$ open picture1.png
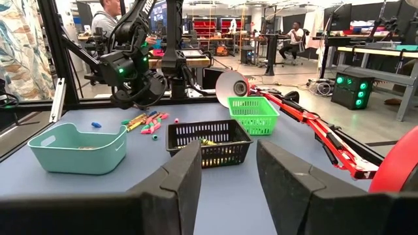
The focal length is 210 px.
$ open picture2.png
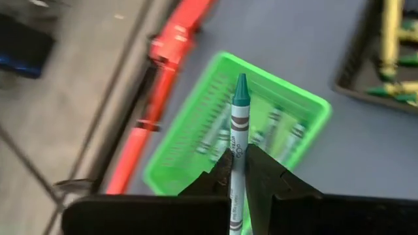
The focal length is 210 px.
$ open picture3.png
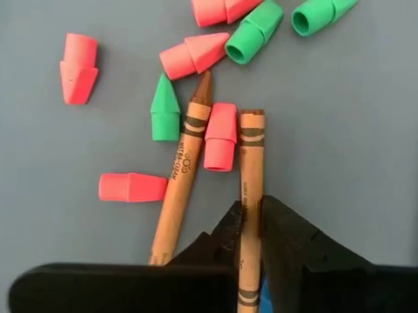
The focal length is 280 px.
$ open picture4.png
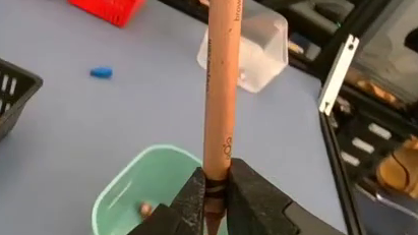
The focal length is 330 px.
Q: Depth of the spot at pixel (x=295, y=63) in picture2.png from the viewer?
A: 22.8 centimetres
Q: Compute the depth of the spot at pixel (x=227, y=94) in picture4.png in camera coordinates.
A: 9.2 centimetres
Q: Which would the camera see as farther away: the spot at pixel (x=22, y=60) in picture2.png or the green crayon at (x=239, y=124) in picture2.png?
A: the spot at pixel (x=22, y=60) in picture2.png
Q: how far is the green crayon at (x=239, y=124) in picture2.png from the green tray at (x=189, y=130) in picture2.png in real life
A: 13.6 centimetres
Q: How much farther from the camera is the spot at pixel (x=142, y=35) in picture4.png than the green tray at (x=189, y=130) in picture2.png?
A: 26.0 centimetres
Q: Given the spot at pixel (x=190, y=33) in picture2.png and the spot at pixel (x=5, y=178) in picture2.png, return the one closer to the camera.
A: the spot at pixel (x=190, y=33) in picture2.png
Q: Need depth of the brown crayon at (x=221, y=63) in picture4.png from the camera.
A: 9.0 centimetres
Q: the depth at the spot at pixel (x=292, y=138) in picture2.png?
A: 20.9 centimetres
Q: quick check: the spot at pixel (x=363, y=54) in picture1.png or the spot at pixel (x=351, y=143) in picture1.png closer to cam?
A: the spot at pixel (x=351, y=143) in picture1.png
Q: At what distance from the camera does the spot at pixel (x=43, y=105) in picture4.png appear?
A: 29.5 centimetres
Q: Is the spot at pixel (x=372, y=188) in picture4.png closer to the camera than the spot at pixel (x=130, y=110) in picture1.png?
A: no
